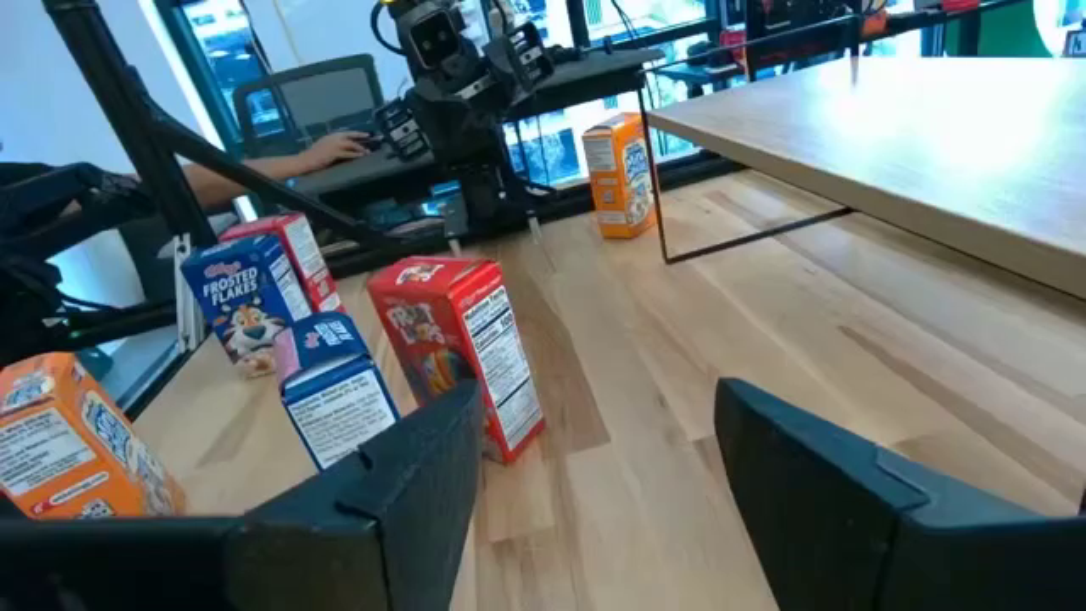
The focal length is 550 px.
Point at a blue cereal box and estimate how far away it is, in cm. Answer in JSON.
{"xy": [240, 274], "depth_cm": 48.3}
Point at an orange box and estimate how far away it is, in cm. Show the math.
Position in the image: (616, 153)
Opposite edges: (612, 119), (632, 236)
Size in pixels = √((632 − 612)² + (236 − 119)²) = 119 px
Physical size ≈ 12.7 cm
Depth = focal length × physical size / size in pixels = 550 × 12.7 / 119 = 58.7 cm
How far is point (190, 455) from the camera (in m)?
0.431
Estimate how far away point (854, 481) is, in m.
0.065
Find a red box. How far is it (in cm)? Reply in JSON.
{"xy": [438, 296], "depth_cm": 28.9}
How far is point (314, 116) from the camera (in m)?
1.696
